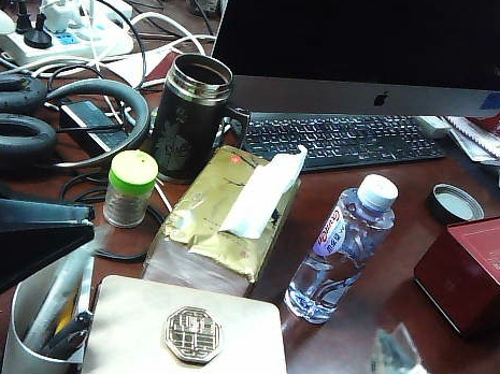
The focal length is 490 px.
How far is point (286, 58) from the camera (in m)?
0.673
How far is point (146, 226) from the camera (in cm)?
58.0
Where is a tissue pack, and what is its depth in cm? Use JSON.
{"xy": [219, 214], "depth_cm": 49.1}
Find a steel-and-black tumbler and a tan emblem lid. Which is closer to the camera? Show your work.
Steel-and-black tumbler: at (191, 111), depth ≈ 59.0 cm
Tan emblem lid: at (187, 337), depth ≈ 37.2 cm
Comparison: 37.2 < 59.0
Answer: tan emblem lid
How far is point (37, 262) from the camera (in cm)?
30.7
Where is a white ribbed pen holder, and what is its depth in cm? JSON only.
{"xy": [27, 360], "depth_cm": 33.1}
